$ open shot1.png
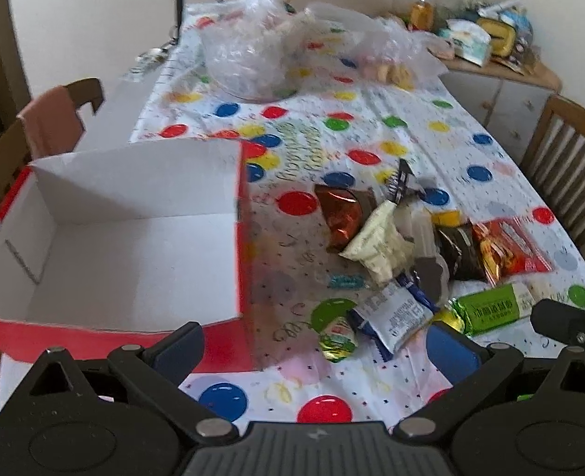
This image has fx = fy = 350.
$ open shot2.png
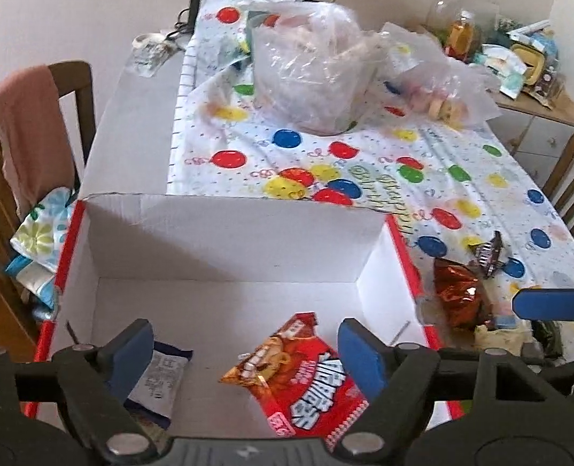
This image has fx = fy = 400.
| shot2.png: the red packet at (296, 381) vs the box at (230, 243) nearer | red packet |
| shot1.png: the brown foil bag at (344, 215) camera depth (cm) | 37.9 |
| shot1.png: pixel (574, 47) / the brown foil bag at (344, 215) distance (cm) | 117.2 |
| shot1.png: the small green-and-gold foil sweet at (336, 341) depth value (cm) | 30.6 |
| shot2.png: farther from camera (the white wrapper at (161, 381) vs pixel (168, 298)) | pixel (168, 298) |
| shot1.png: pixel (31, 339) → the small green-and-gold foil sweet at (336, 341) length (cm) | 27.4 |
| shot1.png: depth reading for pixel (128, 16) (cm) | 82.5 |
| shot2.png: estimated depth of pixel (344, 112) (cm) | 62.4 |
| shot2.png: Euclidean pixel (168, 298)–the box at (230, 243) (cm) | 8.4 |
